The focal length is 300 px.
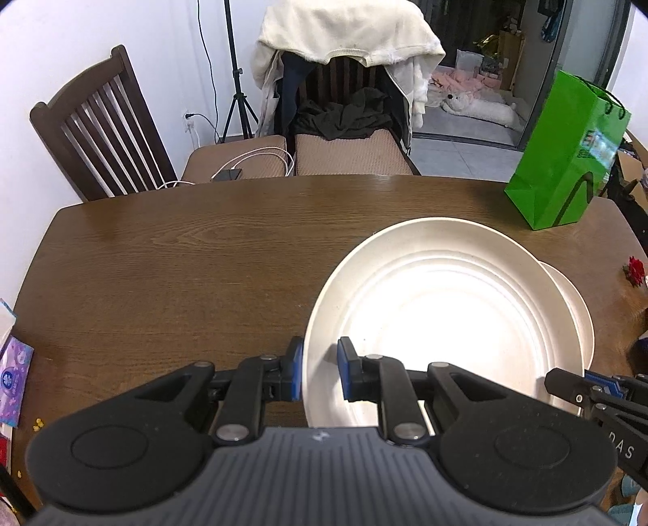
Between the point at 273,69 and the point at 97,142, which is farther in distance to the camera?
the point at 273,69

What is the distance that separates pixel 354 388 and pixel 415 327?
0.090m

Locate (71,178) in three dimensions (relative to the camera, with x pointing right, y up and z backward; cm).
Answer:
(-58.4, 21.2, -49.3)

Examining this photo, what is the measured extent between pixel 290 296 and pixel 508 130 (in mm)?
2754

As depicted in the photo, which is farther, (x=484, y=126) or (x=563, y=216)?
(x=484, y=126)

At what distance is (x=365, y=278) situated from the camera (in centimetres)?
17.8

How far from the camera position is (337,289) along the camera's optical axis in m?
0.164

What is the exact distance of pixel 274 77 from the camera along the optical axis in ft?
2.944

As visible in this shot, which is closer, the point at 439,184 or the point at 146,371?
the point at 146,371

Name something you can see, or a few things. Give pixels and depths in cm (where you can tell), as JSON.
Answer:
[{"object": "large cream plate", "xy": [446, 320], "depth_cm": 18.1}, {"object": "brown table", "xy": [170, 275], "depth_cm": 37.4}, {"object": "purple tissue pack", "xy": [12, 376]}]

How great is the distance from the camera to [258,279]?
1.226ft

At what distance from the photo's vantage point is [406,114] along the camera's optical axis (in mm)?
1040

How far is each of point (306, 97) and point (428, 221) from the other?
1022 mm

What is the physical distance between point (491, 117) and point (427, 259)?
8.906 ft

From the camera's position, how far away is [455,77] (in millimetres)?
2495

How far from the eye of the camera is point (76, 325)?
12.74 inches

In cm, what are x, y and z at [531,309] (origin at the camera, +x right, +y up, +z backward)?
(15.0, -2.9, -17.8)

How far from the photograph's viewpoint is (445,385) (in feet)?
0.259
